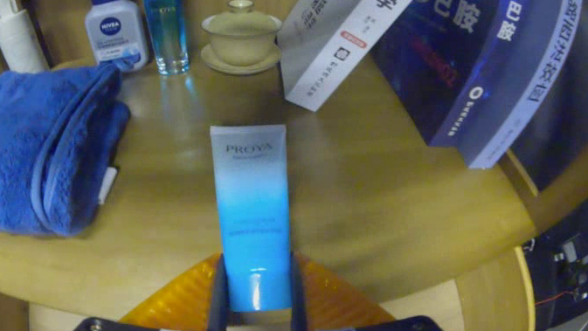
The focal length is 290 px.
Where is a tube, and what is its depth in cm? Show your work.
Location: (248, 147)
Edges: (219, 219), (288, 216)
Apparent span = √((288 − 219)² + (219 − 216)²) = 69 px
True span ≈ 3.4 cm
Depth = focal length × true span ÷ apparent span = 290 × 3.4 ÷ 69 = 14.3 cm
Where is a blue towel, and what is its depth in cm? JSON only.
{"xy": [19, 160], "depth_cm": 13.0}
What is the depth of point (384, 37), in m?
0.299
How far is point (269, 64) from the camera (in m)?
0.287
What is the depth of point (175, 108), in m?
0.259
